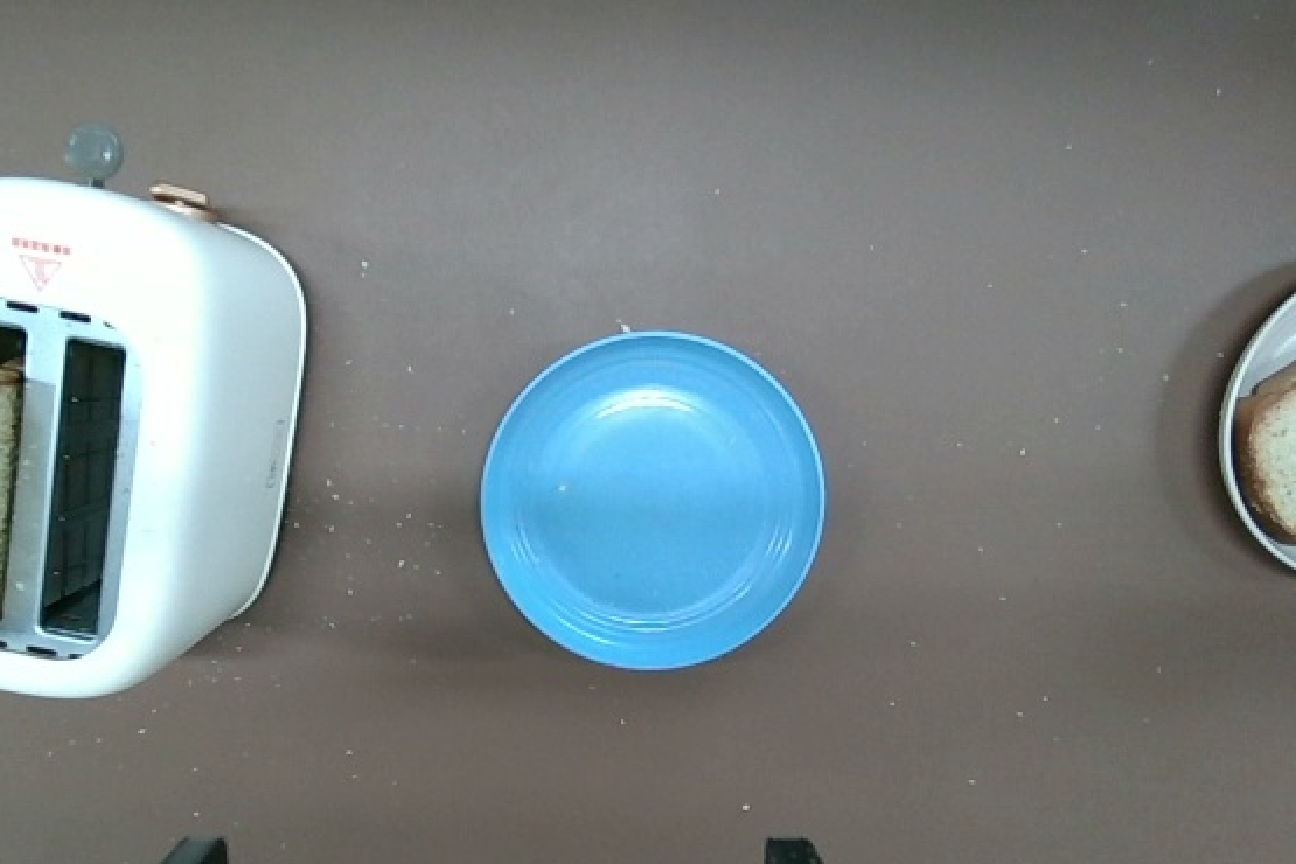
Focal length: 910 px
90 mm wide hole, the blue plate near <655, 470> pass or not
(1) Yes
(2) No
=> 2
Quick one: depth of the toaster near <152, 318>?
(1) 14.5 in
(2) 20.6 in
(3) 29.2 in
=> 1
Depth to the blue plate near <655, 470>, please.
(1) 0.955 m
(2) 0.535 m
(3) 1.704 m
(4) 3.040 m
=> 2
